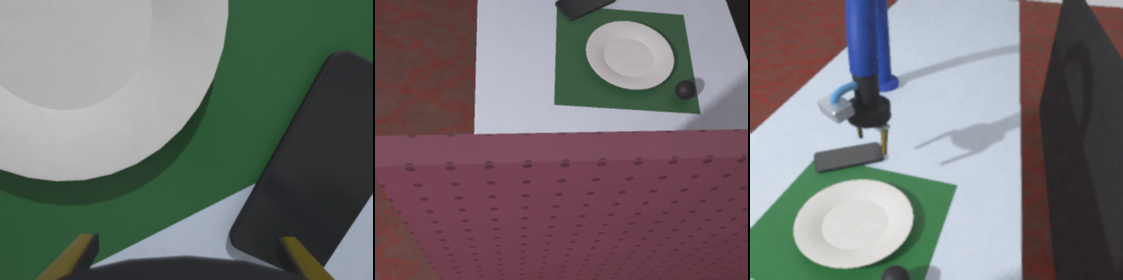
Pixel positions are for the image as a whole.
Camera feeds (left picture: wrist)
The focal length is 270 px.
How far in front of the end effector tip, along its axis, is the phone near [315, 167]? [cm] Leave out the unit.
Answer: 6.8
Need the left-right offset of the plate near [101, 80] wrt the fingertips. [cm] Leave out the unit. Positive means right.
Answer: -5.4
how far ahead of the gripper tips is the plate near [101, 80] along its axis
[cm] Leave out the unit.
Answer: 7.4
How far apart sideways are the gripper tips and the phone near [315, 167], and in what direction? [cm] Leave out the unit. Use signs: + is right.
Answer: 8.0
